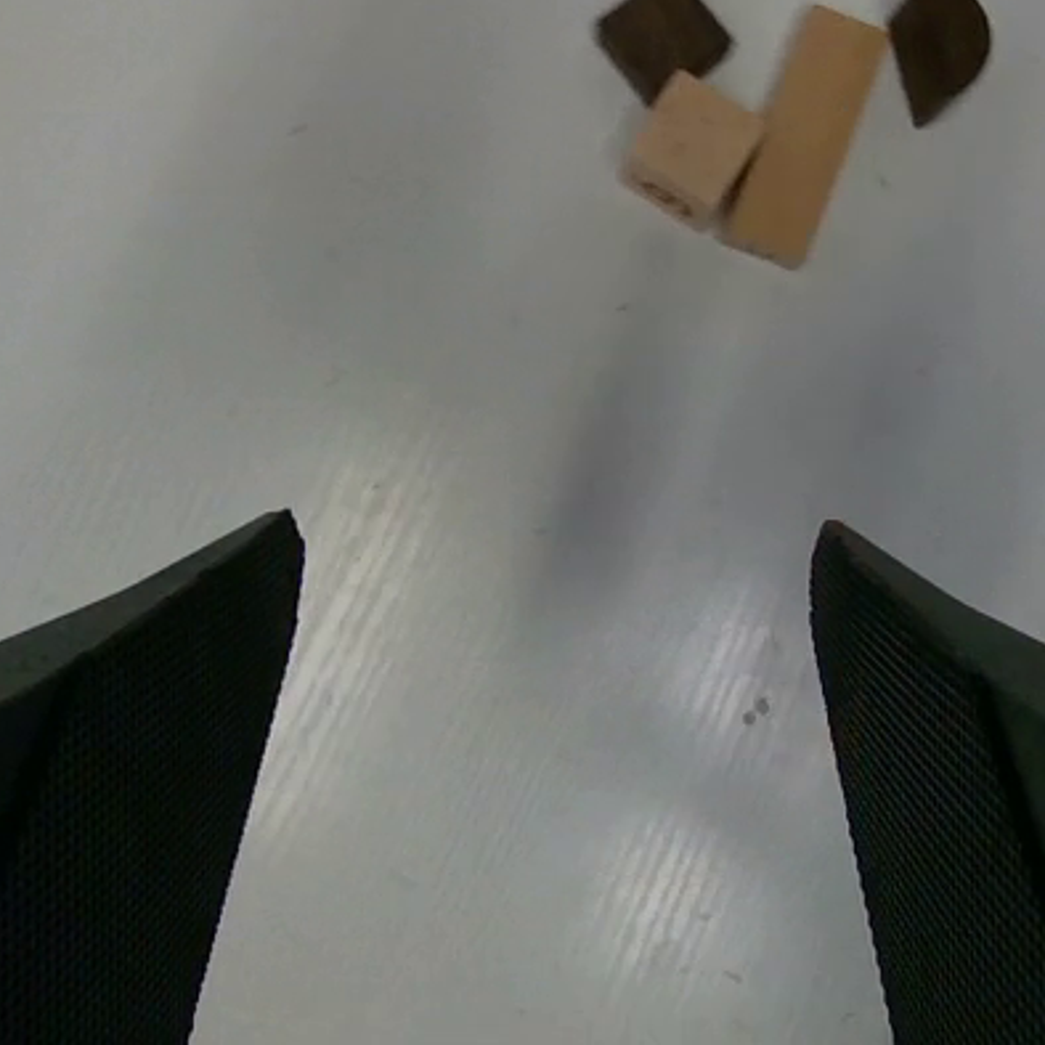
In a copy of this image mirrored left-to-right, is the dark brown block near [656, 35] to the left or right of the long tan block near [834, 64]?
right
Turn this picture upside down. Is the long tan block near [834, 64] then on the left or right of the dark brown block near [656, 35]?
left
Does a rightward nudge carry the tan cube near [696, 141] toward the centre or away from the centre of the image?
away from the centre
